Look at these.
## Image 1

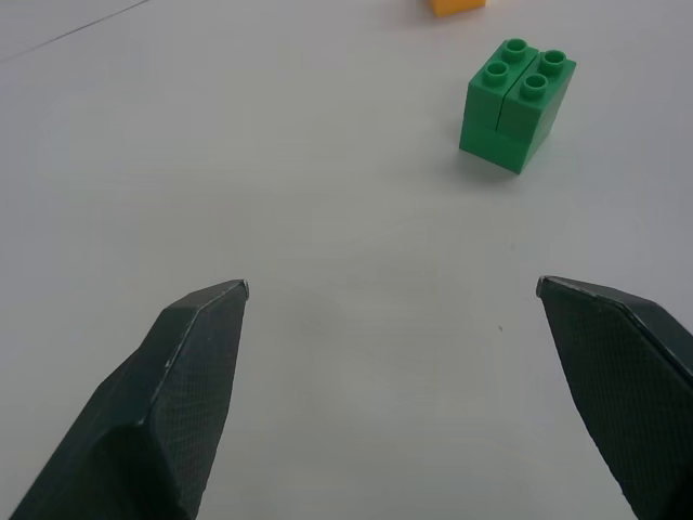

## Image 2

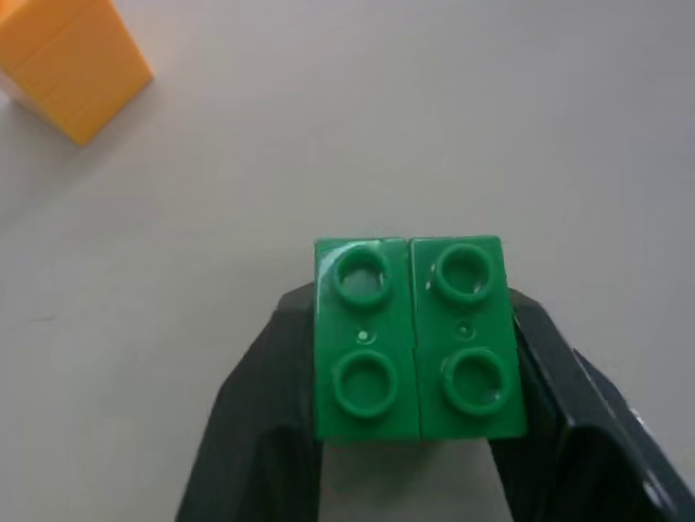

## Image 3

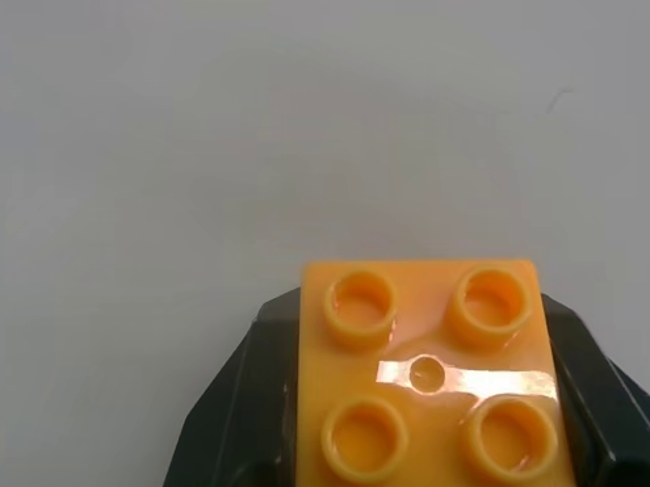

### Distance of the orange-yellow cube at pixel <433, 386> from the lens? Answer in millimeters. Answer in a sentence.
The z-distance from the camera to the orange-yellow cube at pixel <433, 386> is 67 millimetres.

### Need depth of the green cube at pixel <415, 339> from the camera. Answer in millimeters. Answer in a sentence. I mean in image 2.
The depth at the green cube at pixel <415, 339> is 71 millimetres.

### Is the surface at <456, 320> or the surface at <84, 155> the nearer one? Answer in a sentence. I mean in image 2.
Measured from the camera, the closer of the surface at <456, 320> and the surface at <84, 155> is the surface at <456, 320>.

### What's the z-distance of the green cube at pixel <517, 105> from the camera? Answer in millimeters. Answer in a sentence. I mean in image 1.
From the lens, the green cube at pixel <517, 105> is about 165 millimetres away.

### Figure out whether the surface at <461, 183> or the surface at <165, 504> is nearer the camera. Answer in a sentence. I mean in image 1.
Between the surface at <165, 504> and the surface at <461, 183>, the one closer to the camera is the surface at <165, 504>.

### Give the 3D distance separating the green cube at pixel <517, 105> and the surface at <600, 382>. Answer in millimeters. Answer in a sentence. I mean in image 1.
The green cube at pixel <517, 105> and the surface at <600, 382> are 123 millimetres apart.

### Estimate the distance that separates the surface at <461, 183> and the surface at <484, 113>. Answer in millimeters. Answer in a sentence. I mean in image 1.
Measured in 3D, the distance from the surface at <461, 183> to the surface at <484, 113> is 31 millimetres.

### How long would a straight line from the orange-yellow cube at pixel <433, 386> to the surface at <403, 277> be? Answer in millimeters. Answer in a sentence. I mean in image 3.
Measured point to point, the orange-yellow cube at pixel <433, 386> and the surface at <403, 277> are 16 millimetres apart.

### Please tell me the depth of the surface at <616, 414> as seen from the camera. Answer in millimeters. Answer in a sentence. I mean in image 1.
The distance between the lens and the surface at <616, 414> is 72 millimetres.

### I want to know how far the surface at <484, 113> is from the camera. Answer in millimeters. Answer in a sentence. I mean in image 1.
The surface at <484, 113> lies at roughly 177 millimetres from the camera.

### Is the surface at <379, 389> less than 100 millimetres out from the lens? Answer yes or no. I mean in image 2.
Yes.

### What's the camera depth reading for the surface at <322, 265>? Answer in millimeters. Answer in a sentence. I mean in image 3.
The picture puts the surface at <322, 265> at a depth of 74 millimetres.

